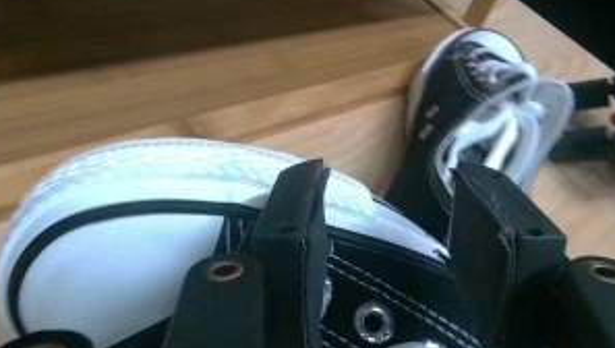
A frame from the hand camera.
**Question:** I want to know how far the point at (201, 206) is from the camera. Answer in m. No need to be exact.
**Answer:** Approximately 0.10 m.

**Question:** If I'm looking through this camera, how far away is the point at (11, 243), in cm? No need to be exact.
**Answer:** Approximately 10 cm.

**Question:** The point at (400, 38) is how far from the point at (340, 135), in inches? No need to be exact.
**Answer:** Approximately 6 in.

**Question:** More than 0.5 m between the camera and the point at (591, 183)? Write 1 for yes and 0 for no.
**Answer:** 0

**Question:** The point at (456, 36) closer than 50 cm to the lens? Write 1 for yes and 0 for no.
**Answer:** 1

